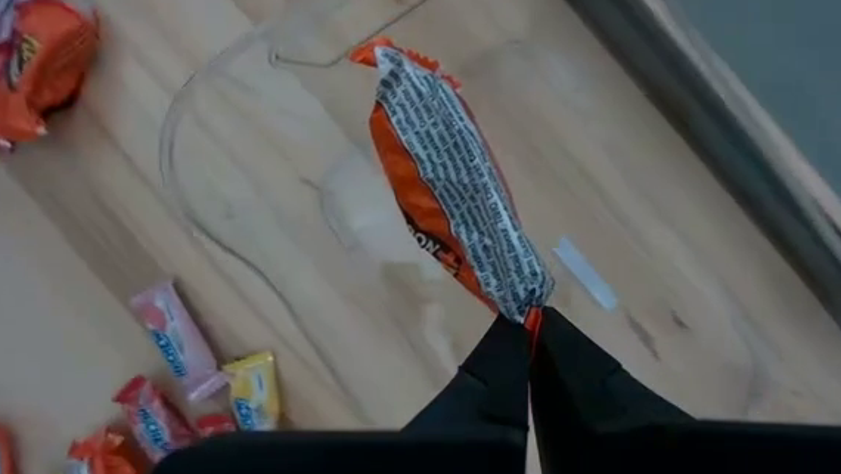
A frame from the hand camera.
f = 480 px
Operator: How wide is the pink sweet, for grasping purposes?
Robot: ~2.1 cm
Operator: how long the pink sweet in real life
Robot: ~6.1 cm
Operator: i need the depth for the yellow candy at x=255, y=399
Robot: ~23.2 cm
